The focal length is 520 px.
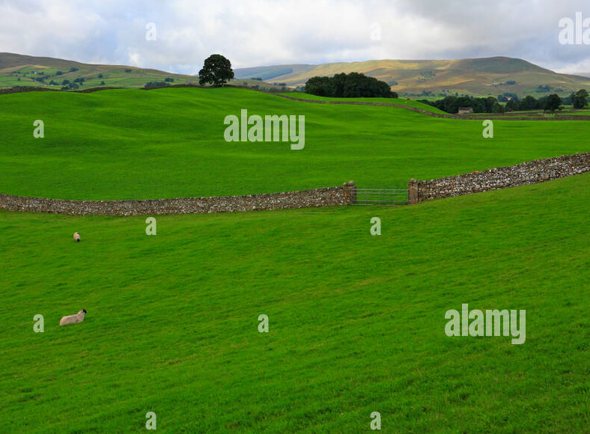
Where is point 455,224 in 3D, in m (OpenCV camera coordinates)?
(6.79, 0.27, 22.84)

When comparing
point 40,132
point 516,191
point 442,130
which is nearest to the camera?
point 516,191

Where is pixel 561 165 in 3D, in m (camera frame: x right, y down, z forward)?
(13.60, -2.70, 27.55)

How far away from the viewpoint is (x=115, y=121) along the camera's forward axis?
70.3 metres

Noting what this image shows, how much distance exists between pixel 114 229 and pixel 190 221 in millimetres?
4385

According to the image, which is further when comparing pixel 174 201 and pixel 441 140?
pixel 441 140

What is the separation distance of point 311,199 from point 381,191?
4.03 m

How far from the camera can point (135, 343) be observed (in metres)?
15.3

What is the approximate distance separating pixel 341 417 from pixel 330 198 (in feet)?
70.9

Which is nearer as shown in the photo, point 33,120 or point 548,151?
point 548,151

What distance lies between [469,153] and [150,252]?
32075 mm

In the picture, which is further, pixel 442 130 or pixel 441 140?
pixel 442 130

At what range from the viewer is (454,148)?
168ft

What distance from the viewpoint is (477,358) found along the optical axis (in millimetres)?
11035

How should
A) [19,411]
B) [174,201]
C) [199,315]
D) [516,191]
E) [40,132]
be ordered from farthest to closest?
[40,132]
[174,201]
[516,191]
[199,315]
[19,411]

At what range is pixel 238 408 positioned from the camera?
10.2m

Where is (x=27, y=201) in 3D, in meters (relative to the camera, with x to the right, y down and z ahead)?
(-18.65, -1.07, 35.46)

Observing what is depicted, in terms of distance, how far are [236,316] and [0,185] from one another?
110ft

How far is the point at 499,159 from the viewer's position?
4301 centimetres

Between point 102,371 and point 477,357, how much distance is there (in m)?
8.84

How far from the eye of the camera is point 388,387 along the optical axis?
10347 millimetres

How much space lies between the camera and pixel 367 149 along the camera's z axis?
53347mm

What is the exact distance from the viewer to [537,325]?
12120 millimetres
